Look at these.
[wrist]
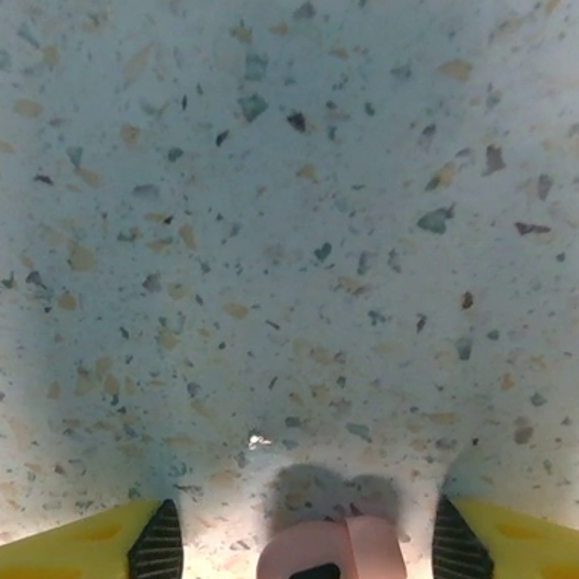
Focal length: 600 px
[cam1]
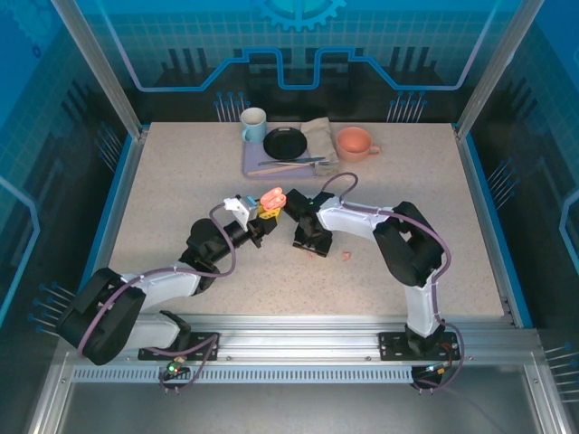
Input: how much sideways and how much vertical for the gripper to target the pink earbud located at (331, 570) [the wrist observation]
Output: right: 4 mm / down: 1 mm
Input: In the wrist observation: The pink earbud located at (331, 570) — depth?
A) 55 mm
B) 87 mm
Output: B
